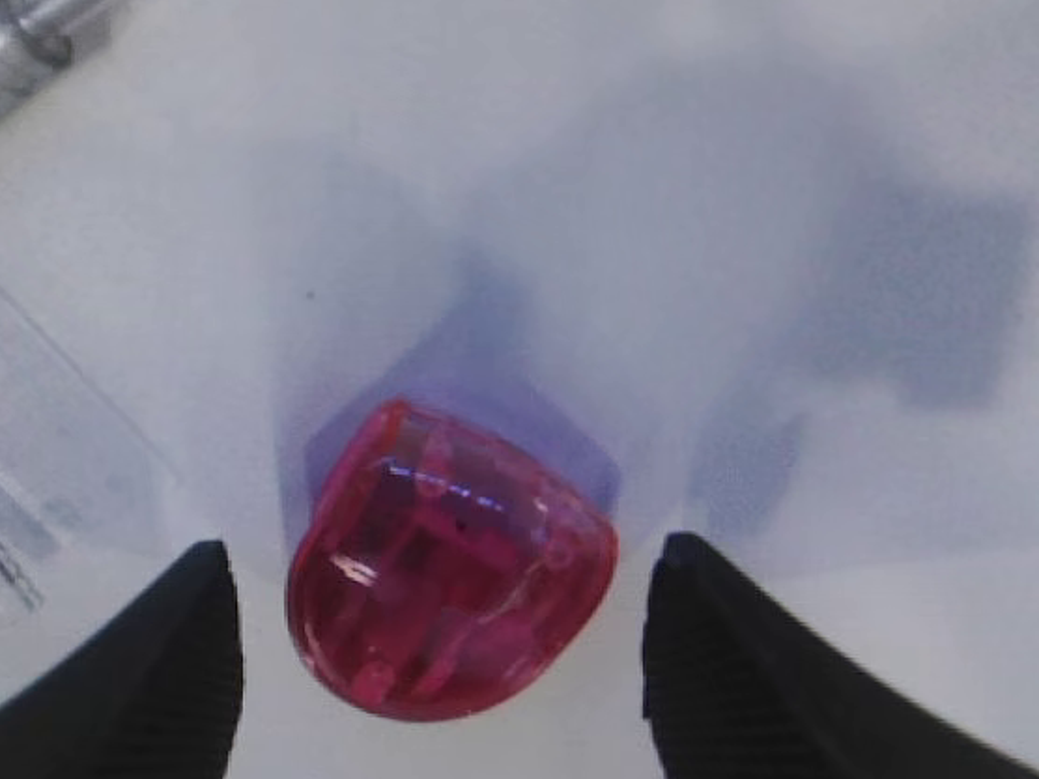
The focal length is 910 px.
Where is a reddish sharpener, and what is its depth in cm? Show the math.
Pixel: (451, 566)
Edge pixels: (377, 714), (511, 446)
Apparent span = sqrt((511 - 377)^2 + (714 - 446)^2) = 300 px
Real span: about 4.1 cm
Distance = focal length * real span / apparent span = 910 * 4.1 / 300 = 12.4 cm
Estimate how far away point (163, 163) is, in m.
0.113
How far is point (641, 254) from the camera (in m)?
0.113
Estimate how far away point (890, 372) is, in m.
0.116
